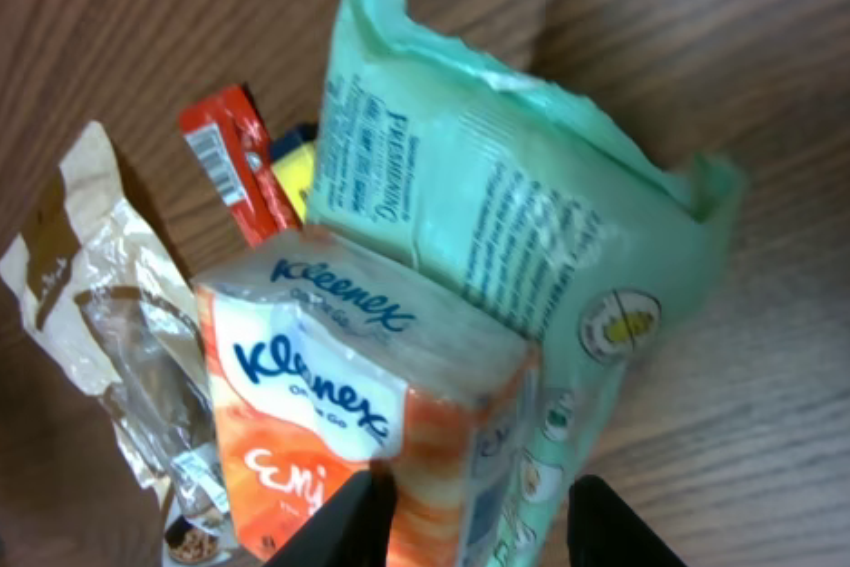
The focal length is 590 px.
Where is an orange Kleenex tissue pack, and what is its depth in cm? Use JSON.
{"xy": [372, 377], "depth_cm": 8.5}
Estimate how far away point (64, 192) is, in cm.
29.5
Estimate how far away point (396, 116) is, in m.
0.092
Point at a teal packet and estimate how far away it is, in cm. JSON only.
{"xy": [484, 180], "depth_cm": 8.7}
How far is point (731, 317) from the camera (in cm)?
19.4
